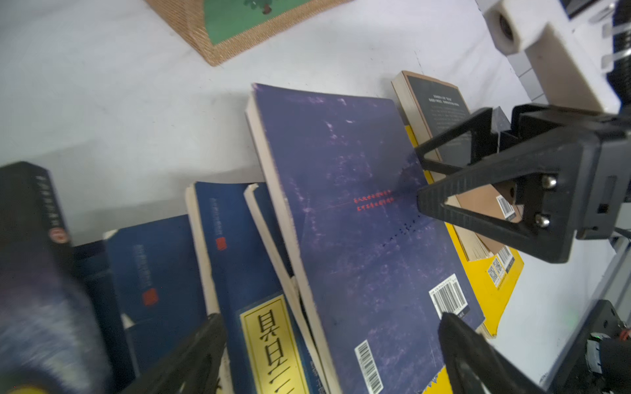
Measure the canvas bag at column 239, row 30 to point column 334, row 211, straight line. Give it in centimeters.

18.8

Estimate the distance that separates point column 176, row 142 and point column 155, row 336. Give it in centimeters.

13.3

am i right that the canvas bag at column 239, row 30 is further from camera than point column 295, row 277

Yes

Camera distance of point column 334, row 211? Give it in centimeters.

14.7

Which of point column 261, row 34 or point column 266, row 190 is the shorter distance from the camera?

point column 266, row 190

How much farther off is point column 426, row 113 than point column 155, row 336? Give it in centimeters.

13.6

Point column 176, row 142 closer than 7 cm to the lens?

No

